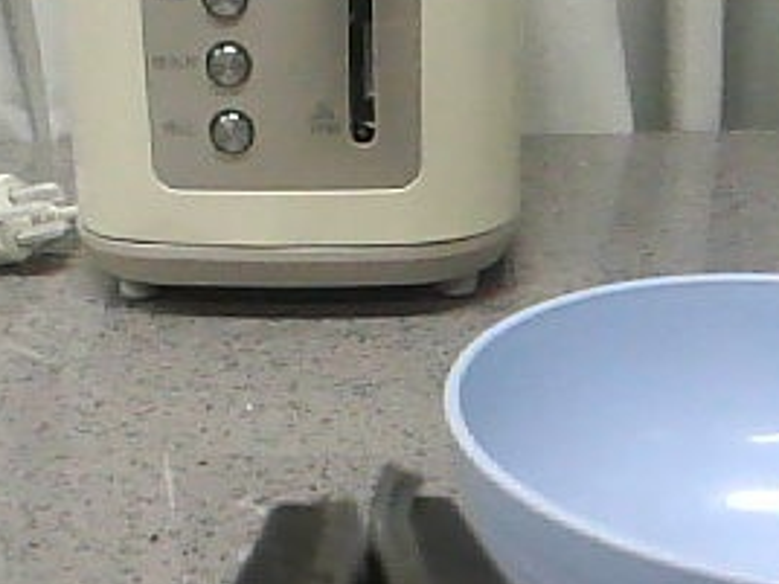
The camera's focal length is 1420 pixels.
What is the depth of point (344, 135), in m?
0.430
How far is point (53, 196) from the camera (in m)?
0.504
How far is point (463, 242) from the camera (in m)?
0.449
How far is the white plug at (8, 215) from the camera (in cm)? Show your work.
Actual span: about 3.2 cm
Opposite edges: (8, 175), (8, 262)
Apparent span = 262 - 175 = 87 px
Distance = focal length * actual span / apparent span = 1420 * 3.2 / 87 = 52.2 cm
